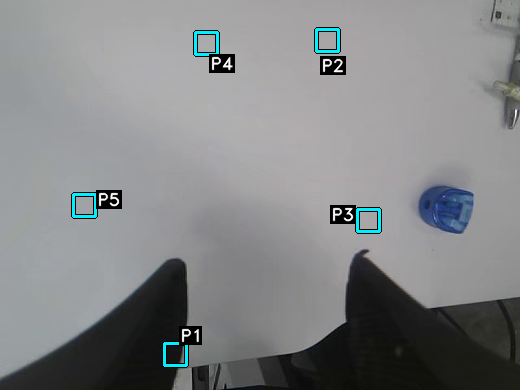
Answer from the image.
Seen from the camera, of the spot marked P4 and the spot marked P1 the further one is the spot marked P4.
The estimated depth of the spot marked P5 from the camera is 28.3 cm.
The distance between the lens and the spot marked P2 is 29.9 cm.
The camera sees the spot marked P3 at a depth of 32.6 cm.
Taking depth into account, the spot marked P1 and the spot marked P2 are 25.5 cm apart.
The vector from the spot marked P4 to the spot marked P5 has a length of 14.3 cm.
